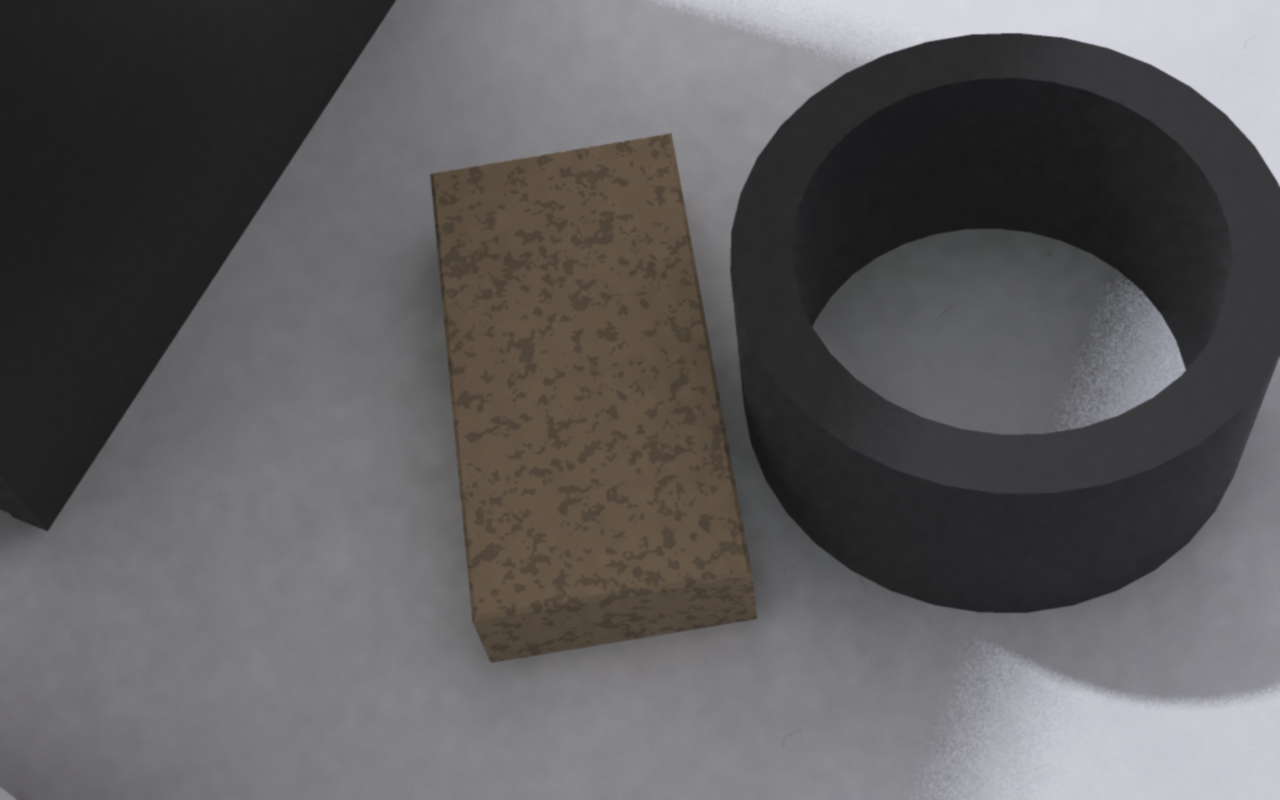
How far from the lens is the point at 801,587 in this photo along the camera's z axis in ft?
1.132

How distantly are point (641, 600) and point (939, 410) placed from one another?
0.248 feet

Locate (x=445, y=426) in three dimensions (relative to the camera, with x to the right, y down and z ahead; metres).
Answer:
(-0.039, 0.005, 0.371)

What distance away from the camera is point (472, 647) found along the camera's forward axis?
0.345 meters

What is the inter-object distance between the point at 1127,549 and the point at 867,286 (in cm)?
8.4

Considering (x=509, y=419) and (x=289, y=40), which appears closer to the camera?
(x=509, y=419)

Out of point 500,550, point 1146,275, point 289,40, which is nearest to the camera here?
point 500,550

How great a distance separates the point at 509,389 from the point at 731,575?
0.058 m

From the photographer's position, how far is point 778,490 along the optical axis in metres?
0.350

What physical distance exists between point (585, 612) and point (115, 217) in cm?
12.0

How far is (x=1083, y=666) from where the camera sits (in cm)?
33.2

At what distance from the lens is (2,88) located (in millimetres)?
313

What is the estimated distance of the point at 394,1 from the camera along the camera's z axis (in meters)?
0.430

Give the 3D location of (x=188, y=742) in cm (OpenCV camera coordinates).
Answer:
(-8.4, 6.4, 34.2)

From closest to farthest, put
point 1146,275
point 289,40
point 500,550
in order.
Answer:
point 500,550 < point 1146,275 < point 289,40

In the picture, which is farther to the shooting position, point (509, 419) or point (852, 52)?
point (852, 52)

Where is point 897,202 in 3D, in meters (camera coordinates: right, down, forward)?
(0.052, -0.040, 0.368)

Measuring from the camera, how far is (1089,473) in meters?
0.298

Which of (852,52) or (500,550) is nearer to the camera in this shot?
(500,550)

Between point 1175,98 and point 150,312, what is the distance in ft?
0.676

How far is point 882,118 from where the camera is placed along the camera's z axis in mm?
342

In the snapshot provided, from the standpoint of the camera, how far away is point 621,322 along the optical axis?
1.162ft

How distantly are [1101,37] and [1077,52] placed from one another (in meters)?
0.067
